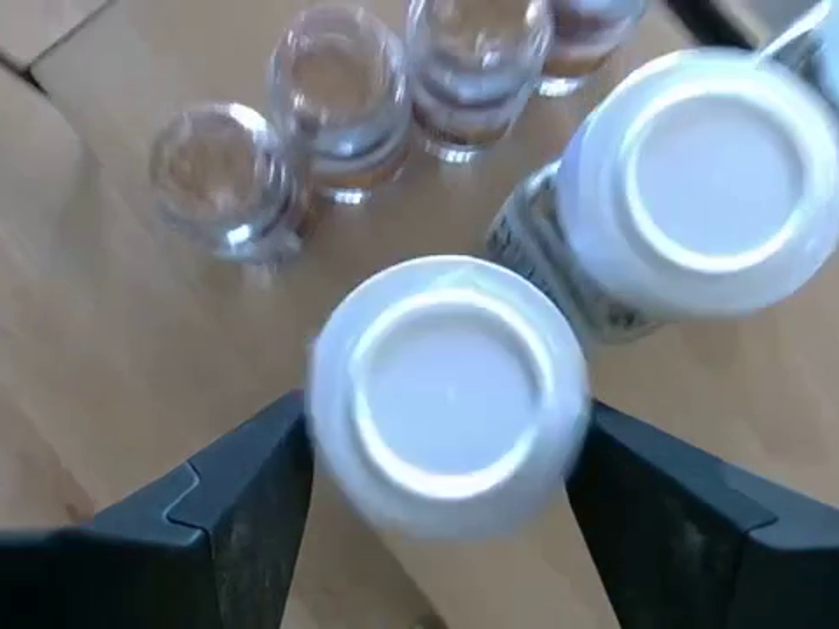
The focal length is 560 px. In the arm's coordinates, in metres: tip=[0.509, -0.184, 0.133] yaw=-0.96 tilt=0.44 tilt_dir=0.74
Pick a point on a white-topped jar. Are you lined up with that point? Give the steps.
White-topped jar: at (450, 376)
Spot straight below the gripper: (436, 409)
Error right in the picture ~ 0.001 m
Error up in the picture ~ 0.007 m
Picture right, in the arm's axes = (cos(yaw), sin(yaw)) = (cos(-0.96), sin(-0.96)) = (0.574, -0.819)
Picture up, in the arm's axes = (-sin(yaw), cos(yaw)) = (0.819, 0.574)
Move = error right * picture right + error up * picture up = 0.001 * (0.574, -0.819) + 0.007 * (0.819, 0.574) = (0.006, 0.003) m
Goal = tip + move = (0.509, -0.184) + (0.006, 0.003) = (0.515, -0.181) m
Length of the move = sqrt(0.006**2 + 0.003**2) = 0.007 m
Lined up (within 0.02 m)? 0.007 < 0.02, so yes
